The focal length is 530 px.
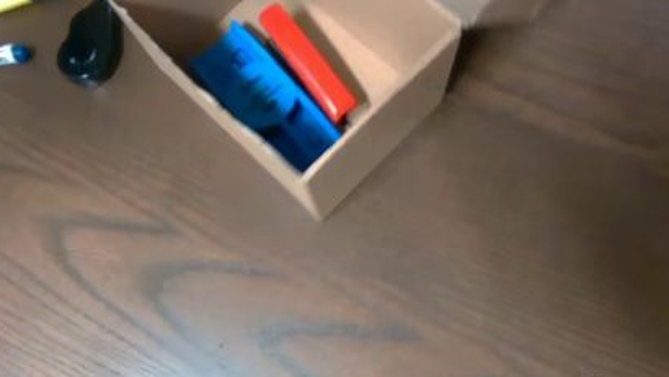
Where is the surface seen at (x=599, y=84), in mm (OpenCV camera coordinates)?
(203, -79, 419)

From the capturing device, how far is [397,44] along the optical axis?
0.40 m

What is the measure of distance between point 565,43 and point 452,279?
0.21 meters

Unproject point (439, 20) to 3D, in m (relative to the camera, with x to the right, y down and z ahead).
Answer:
(0.066, -0.105, 0.342)

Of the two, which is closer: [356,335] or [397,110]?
[397,110]

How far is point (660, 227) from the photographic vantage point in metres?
0.38

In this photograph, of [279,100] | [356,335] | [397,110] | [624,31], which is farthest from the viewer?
[624,31]

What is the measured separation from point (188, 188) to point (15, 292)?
158 mm

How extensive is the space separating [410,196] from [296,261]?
99 mm

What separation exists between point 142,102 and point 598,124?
0.36m

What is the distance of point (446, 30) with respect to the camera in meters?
0.34

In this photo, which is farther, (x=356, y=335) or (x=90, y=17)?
(x=90, y=17)

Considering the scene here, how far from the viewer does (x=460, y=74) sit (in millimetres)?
429

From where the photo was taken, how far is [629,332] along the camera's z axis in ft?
1.20

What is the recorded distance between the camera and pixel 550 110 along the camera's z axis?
415 mm

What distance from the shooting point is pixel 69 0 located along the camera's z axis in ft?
1.55

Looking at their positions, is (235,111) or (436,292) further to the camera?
(235,111)

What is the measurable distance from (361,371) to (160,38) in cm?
29.0

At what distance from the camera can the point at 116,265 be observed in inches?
15.72

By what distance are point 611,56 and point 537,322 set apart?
0.710 feet

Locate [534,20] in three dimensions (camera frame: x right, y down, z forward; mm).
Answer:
(159, -134, 438)

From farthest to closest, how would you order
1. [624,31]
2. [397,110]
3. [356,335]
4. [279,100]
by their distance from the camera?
[624,31] → [279,100] → [356,335] → [397,110]

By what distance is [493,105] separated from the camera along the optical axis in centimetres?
41.9
